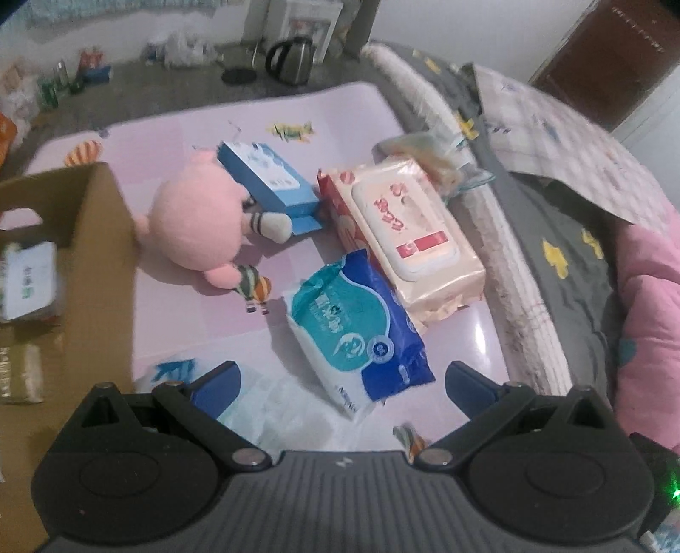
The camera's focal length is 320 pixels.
Prompt: Length of the straight line joining the kettle @ column 291, row 58 and the pink play mat @ column 204, row 315, in millimeters? Roughly is fine. Digits only.
Response: 1263

Prompt: Length of the straight line joining the blue tissue box @ column 266, row 179 and the brown cardboard box @ column 94, row 255, in millimeters? Roughly is fine. Digits only.
Response: 173

Prompt: Length of the straight line joining the pink plush toy @ column 194, row 221 and point column 590, row 167, in millimeters? Roughly is fine. Digits only.
Response: 707

Prompt: Length of the straight line joining point column 166, row 399 and point column 167, row 369, in millimeters? Roughly is fine. Digits only.
Response: 125

